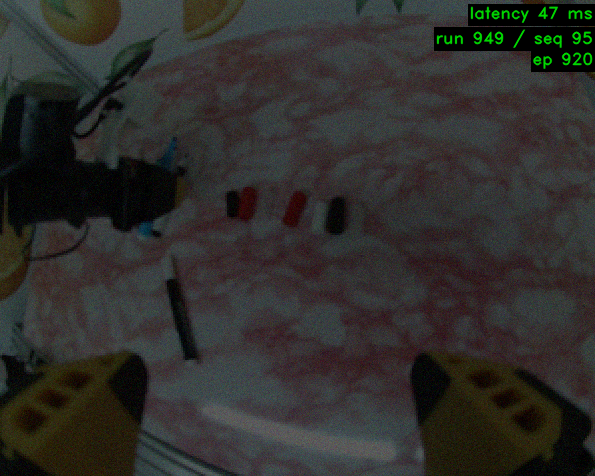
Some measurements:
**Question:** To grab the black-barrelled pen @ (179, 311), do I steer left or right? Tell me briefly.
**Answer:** I'd say left.

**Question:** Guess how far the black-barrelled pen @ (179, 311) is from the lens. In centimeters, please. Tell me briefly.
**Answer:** Somewhere near 34.6 cm.

